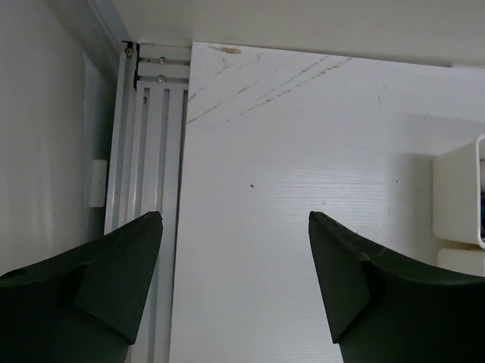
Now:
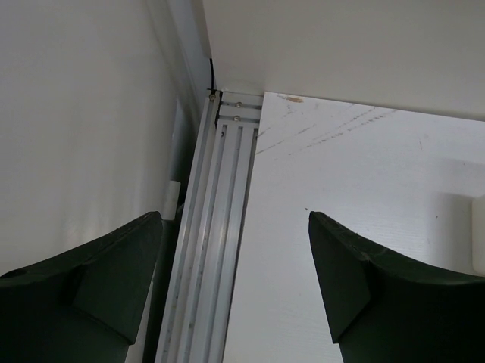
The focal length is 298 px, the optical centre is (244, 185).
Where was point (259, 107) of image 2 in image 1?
[187, 63]
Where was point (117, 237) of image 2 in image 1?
on the gripper
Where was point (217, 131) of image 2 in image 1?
[137, 97]
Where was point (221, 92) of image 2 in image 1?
[138, 45]
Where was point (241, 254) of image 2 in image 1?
[178, 246]
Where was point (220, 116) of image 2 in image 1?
[140, 77]
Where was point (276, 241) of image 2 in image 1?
[218, 226]
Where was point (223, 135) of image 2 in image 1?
[145, 102]
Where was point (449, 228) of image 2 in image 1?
[410, 192]
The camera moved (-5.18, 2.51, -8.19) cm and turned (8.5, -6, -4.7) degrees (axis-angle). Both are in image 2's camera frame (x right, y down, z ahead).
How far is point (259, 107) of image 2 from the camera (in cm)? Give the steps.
In image 1: (187, 63)
Lens distortion: small
With the camera's turn undone = (187, 63) rotated by (-8.5, 6, 4.7) degrees = (229, 110)
Shift in x = 229 − 259 = -30 px
Pixels from centre = 229 − 244 = -15 px
Depth = (focal length × move right − pixels from centre × move ahead) ÷ shift = (298 × (-5.18) − (-15) × (-8.19)) ÷ (-30) = (-1543.64 − 122.85) ÷ (-30) = -1666.49 ÷ (-30) = 55.5 cm
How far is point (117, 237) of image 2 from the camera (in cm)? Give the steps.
In image 1: it moves with the camera, so can't triangulate
Estimated depth ≈ 10.7 cm
